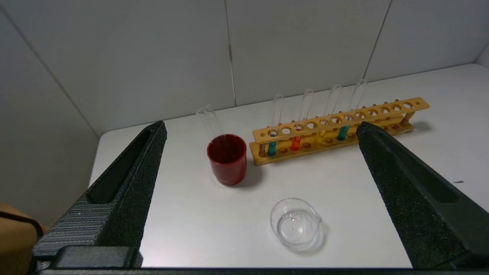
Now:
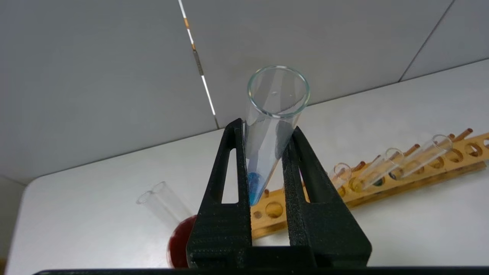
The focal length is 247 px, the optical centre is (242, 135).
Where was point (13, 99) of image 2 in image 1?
[120, 62]
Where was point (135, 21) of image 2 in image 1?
[201, 20]
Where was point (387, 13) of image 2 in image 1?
[344, 30]
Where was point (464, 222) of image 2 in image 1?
hidden
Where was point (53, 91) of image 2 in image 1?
[144, 60]
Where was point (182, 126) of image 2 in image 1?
[212, 99]
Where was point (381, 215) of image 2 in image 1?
[345, 155]
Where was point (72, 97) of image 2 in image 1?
[152, 65]
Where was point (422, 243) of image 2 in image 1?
hidden
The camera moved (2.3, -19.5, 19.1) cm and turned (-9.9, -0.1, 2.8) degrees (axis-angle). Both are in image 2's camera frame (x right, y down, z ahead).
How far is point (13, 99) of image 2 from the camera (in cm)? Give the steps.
Match in image 1: (120, 62)
Lens distortion: small
Corrected for the turn = (120, 62) rotated by (9.9, 0.1, -2.8) degrees = (108, 19)
Parallax in x = 108 - 13 = 95 px
Pixels from centre = 108 - 242 = -134 px
Depth = (focal length * move right - pixels from centre * move ahead) / parallax = (247 * 2.3 - (-134) * 19.1) / 95 = (568.1 - (-2559.4)) / 95 = 3127.5 / 95 = 32.9 cm
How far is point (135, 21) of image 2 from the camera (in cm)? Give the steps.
Match in image 1: (201, 20)
Lens distortion: small
Corrected for the turn = (201, 20) rotated by (9.9, 0.1, -2.8) degrees = (190, -35)
Parallax in y = -35 - 21 = -56 px
Pixels from centre = -35 - 135 = -170 px
Depth = (focal length * move down - pixels from centre * move ahead) / parallax = (247 * (-19.5) - (-170) * 19.1) / (-56) = (-4816.5 - (-3247)) / (-56) = -1569.5 / (-56) = 28.0 cm
